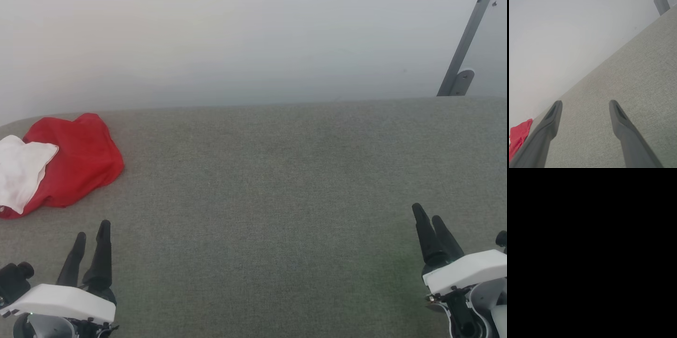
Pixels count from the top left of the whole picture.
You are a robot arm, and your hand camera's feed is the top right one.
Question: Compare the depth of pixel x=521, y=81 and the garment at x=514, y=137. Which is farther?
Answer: Pixel x=521, y=81 is the more distant one.

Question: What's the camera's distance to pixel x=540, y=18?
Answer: I'd say 18.1 inches.

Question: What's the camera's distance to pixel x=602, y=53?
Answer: Looks like 22.9 inches.

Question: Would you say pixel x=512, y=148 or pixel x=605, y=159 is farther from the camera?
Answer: Pixel x=512, y=148 is further away.

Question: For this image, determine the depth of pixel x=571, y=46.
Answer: About 21.5 inches.

